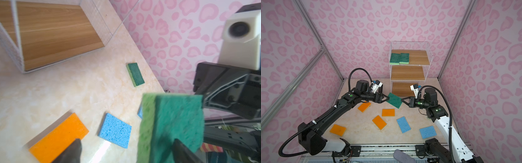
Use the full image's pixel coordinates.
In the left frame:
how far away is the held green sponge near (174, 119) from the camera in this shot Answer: 9.7 centimetres from the camera.
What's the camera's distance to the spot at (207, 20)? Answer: Its depth is about 51.6 centimetres.
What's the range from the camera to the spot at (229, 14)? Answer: It's 47.7 centimetres away.
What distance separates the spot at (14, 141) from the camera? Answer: Roughly 21.1 centimetres from the viewpoint.
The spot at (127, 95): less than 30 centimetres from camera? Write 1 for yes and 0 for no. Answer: 0
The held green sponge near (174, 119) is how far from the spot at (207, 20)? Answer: The distance is about 60.5 centimetres.
